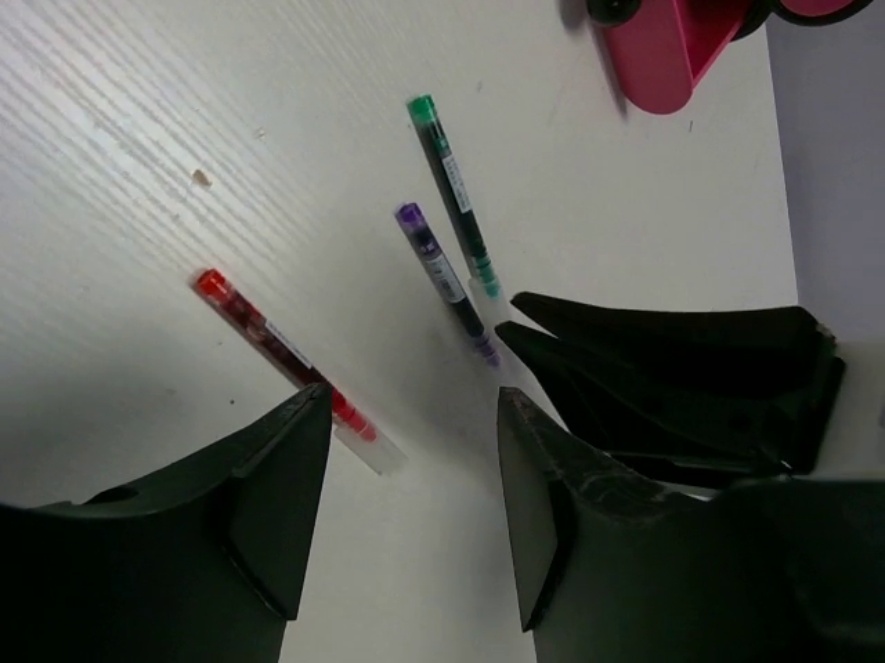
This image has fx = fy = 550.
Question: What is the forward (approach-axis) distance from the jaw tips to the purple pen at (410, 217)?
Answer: 124 mm

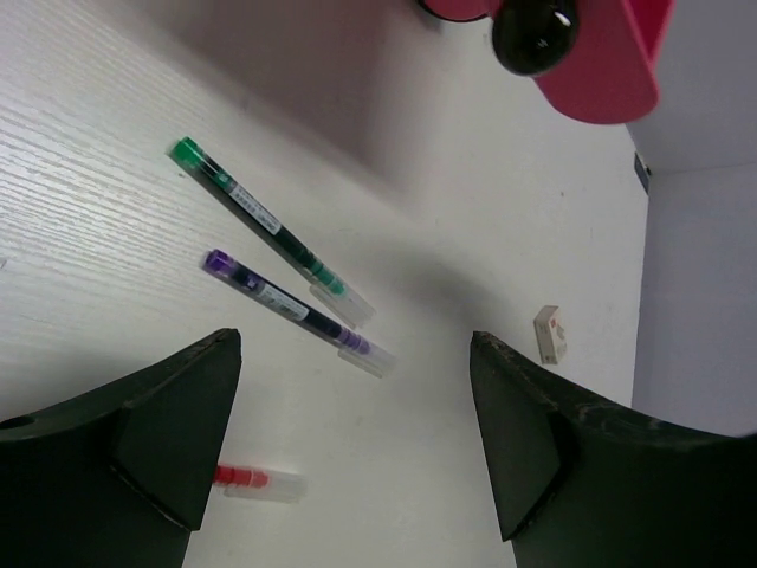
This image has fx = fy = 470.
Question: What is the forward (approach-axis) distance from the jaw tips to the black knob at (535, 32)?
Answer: 87 mm

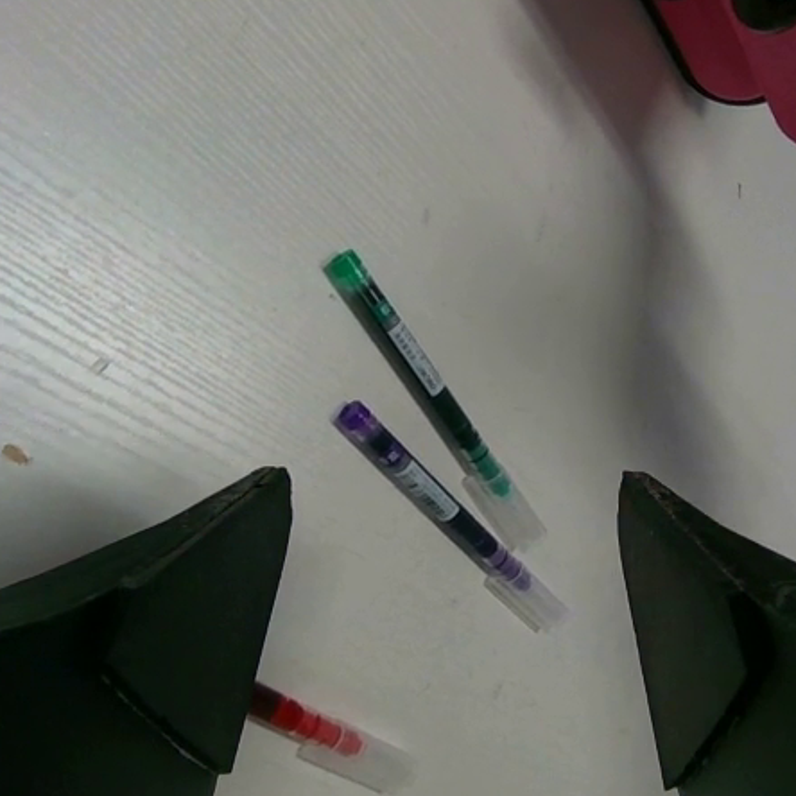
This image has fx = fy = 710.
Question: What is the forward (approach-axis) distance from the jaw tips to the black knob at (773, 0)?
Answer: 182 mm

